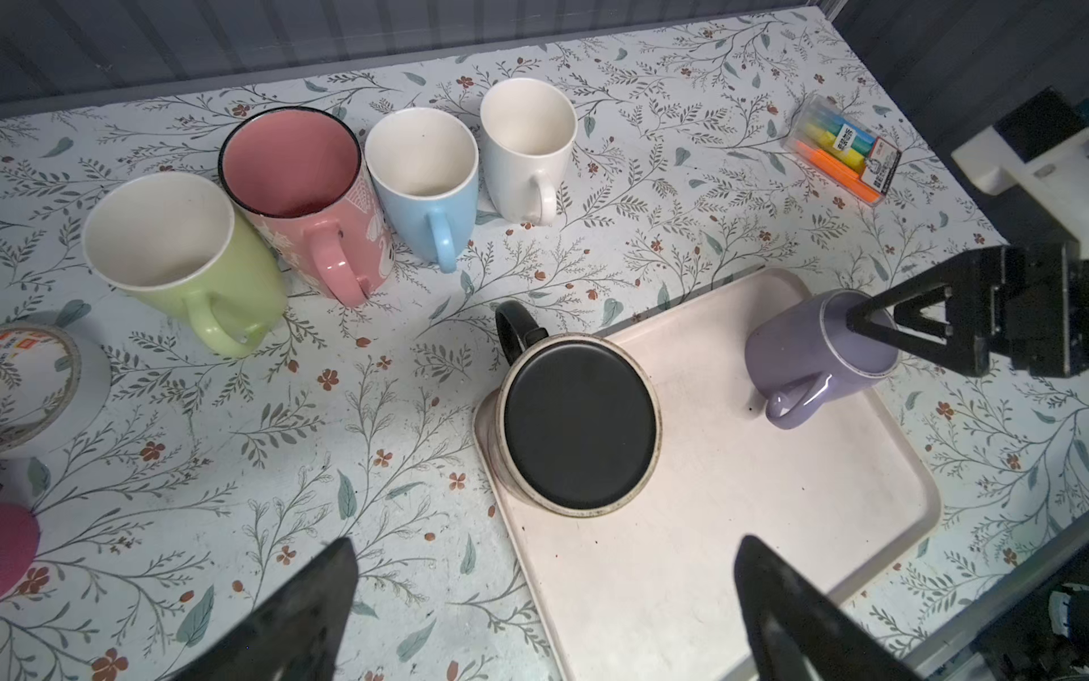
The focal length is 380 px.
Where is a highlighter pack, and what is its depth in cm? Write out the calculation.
Position in the image: (837, 145)
Endpoints: (796, 115), (890, 182)
Apparent size = √((890 - 796)² + (182 - 115)²) = 115 px
Actual size ≈ 14.0 cm
Depth = focal length · actual size / apparent size = 380 · 14.0 / 115 = 46.3 cm
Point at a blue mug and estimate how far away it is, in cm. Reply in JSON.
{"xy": [421, 152], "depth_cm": 32.8}
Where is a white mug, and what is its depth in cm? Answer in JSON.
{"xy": [527, 114], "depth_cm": 34.9}
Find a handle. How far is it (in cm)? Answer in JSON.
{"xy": [788, 410], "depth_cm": 33.8}
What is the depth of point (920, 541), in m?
0.335
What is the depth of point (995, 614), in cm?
34.0
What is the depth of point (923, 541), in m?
0.352
